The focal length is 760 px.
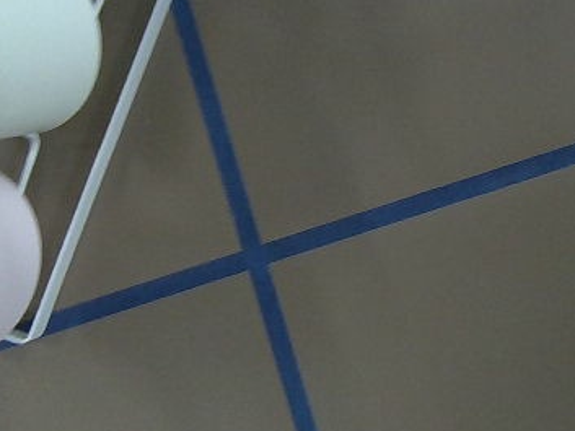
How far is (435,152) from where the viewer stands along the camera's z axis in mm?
365

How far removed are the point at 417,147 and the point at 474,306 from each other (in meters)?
0.08

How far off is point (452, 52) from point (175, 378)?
20.9cm

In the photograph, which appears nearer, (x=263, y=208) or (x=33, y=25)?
(x=33, y=25)

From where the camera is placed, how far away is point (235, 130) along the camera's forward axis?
0.37 m

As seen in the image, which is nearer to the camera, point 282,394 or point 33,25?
point 33,25

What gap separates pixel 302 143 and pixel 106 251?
0.357ft

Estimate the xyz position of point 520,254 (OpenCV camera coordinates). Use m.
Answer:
(0.113, 0.019, 0.361)

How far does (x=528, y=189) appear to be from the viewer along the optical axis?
36.1 centimetres

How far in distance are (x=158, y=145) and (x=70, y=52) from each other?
0.339 feet

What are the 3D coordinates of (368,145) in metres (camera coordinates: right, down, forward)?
(0.040, -0.034, 0.368)

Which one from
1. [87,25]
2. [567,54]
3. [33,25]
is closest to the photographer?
[33,25]

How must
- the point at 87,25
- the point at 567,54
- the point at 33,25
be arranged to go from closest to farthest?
the point at 33,25 → the point at 87,25 → the point at 567,54

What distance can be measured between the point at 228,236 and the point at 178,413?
89mm

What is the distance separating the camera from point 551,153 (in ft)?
1.18

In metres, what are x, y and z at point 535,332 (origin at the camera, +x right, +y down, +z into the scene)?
(0.120, 0.057, 0.360)

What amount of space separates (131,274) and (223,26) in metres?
0.13

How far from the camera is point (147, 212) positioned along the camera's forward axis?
1.238 ft

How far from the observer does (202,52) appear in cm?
37.6

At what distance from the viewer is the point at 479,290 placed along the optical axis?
36.2 centimetres

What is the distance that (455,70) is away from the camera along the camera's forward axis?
1.198 ft

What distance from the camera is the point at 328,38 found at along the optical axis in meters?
0.37

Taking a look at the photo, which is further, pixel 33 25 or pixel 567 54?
pixel 567 54
